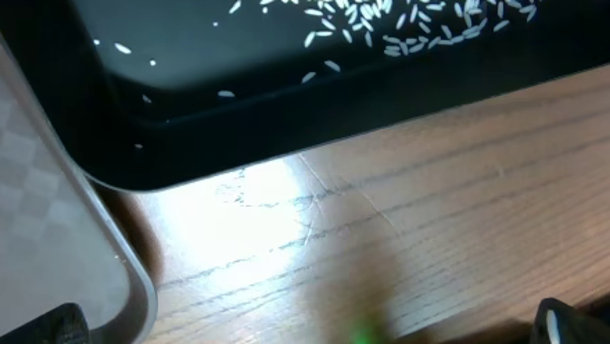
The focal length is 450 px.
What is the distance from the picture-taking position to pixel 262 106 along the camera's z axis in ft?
0.62

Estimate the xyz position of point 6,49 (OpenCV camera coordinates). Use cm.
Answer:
(-8.8, -3.6, 13.1)

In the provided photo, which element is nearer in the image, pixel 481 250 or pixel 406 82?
pixel 406 82

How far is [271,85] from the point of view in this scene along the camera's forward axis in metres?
0.19

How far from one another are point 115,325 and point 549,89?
246mm

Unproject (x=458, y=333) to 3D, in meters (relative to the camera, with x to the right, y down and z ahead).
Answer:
(0.097, 0.102, 0.284)

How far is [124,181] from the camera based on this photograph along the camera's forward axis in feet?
0.52

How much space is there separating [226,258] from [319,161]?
7.0 centimetres

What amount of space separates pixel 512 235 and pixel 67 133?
0.23 meters

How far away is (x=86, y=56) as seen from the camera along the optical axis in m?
0.17

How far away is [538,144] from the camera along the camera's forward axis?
0.23 metres

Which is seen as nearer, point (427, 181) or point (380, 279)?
point (427, 181)

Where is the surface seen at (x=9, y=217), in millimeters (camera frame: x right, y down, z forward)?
(-133, 20, 200)

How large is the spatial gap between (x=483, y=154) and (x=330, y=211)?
0.08 meters

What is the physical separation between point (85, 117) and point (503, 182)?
199mm

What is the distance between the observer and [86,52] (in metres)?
0.17

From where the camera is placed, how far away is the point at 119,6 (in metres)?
0.17

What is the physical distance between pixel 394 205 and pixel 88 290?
161mm

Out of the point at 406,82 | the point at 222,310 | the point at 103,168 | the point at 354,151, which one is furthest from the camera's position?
the point at 222,310

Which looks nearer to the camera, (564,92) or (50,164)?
(50,164)

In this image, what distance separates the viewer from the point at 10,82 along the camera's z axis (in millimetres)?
174

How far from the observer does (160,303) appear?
0.24 m

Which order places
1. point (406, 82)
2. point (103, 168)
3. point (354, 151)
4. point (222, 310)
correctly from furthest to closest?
1. point (222, 310)
2. point (354, 151)
3. point (406, 82)
4. point (103, 168)
